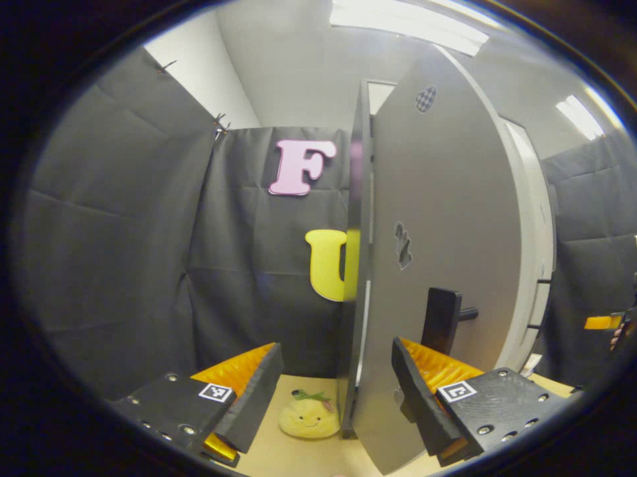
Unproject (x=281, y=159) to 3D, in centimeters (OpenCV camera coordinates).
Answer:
(-17.4, -40.0, 88.5)

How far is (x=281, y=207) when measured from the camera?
84.7 cm

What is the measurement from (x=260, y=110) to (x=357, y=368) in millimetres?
2851

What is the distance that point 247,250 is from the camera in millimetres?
811

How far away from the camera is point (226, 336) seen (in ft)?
2.41

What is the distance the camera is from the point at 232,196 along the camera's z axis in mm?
845

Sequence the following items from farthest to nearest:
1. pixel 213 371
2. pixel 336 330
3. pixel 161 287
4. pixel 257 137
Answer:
1. pixel 257 137
2. pixel 336 330
3. pixel 161 287
4. pixel 213 371

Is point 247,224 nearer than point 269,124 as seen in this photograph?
Yes

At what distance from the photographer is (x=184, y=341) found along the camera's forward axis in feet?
2.03

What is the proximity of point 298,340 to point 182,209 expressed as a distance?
75.6 cm

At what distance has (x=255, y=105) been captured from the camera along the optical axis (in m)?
1.99

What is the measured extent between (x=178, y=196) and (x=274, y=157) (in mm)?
463

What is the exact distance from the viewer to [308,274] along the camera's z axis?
31.10 inches

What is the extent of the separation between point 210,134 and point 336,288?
1027mm

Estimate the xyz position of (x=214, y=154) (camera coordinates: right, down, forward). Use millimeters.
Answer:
(-517, -463, 875)

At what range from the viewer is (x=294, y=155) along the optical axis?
0.89 m

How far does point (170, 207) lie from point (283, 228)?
47.4cm

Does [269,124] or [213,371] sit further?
[269,124]

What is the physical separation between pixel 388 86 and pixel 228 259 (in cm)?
85.2

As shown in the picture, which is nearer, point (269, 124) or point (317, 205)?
point (317, 205)

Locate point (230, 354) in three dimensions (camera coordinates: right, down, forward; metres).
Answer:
(-0.390, 0.558, 0.723)

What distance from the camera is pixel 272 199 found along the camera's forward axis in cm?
85.5

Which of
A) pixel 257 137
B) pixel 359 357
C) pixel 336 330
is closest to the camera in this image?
pixel 359 357
